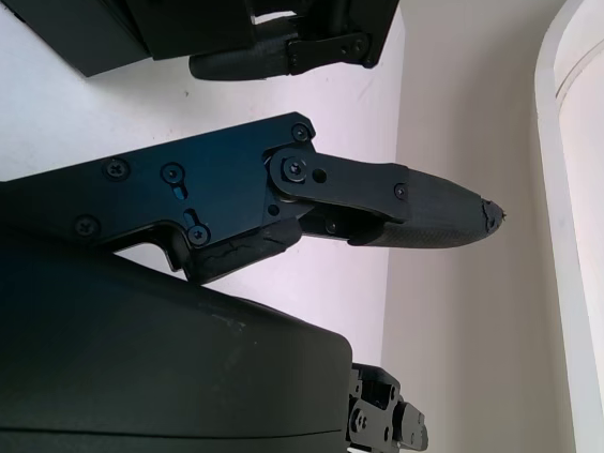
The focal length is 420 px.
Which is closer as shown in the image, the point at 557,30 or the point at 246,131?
the point at 246,131

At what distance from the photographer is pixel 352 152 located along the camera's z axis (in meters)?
0.499

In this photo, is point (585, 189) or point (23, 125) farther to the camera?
point (585, 189)

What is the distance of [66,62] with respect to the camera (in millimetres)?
170

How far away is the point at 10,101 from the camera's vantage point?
0.151m

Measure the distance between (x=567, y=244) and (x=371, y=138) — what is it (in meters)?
0.321

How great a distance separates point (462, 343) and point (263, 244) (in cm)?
60.4

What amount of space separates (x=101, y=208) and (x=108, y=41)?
0.371 feet

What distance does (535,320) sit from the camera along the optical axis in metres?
0.601

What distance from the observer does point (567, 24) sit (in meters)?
0.732

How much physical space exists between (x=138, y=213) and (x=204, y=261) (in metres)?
0.015

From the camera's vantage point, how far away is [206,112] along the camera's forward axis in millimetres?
248

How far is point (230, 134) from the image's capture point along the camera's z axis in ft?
0.283

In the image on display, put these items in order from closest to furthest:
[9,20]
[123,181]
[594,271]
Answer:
[123,181], [9,20], [594,271]

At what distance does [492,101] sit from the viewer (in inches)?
31.31

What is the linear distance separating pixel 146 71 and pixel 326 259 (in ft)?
0.871

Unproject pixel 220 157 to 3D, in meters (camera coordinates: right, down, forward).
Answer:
(-0.016, -0.013, 0.084)

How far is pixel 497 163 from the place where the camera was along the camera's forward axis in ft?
2.427

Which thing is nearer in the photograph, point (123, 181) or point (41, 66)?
point (123, 181)

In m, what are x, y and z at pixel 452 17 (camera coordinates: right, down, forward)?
(0.325, -0.451, 0.893)

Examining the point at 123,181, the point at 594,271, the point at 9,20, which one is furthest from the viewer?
the point at 594,271

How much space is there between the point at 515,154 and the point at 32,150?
2.495ft

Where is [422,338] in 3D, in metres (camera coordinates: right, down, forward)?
(0.183, 0.170, 0.627)
